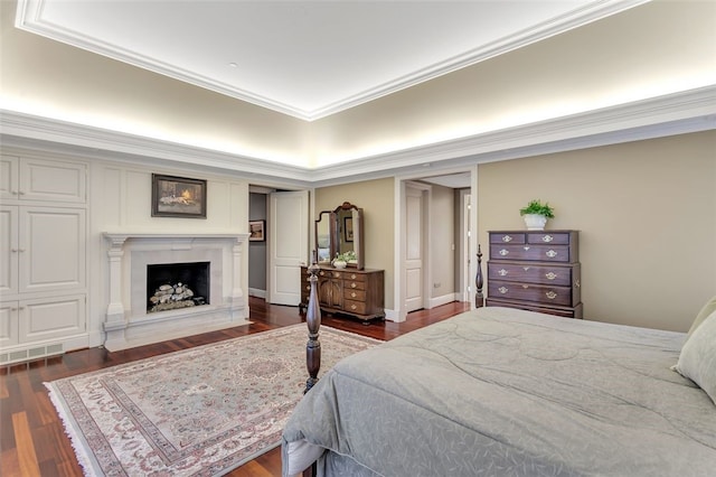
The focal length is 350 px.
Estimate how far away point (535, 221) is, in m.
3.76
